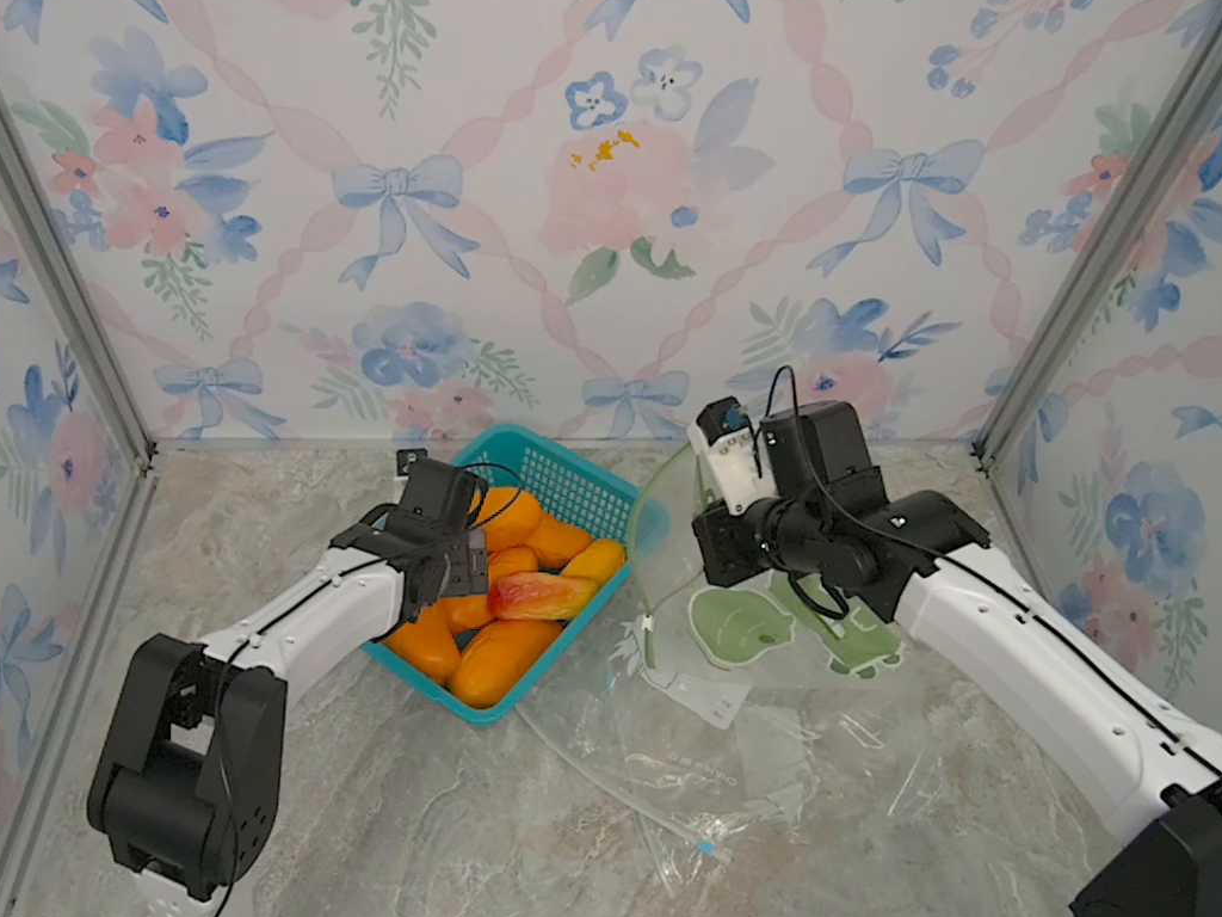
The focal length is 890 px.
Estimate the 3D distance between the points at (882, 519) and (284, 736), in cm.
40.1
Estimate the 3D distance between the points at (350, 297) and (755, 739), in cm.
69.9
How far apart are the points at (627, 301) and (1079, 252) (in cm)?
52.3
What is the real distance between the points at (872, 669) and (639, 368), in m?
0.506
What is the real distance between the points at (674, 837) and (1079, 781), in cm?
44.3
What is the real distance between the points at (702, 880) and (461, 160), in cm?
78.4
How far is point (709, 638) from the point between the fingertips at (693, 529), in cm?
11.3
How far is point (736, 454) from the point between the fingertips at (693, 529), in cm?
11.8
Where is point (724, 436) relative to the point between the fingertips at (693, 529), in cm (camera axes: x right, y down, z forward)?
0.3, -7.5, -11.2
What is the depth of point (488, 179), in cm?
97.3
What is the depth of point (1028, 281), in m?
1.072
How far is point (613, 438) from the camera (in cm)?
127.5
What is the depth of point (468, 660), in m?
0.948
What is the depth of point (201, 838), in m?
0.496
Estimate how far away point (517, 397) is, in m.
1.216
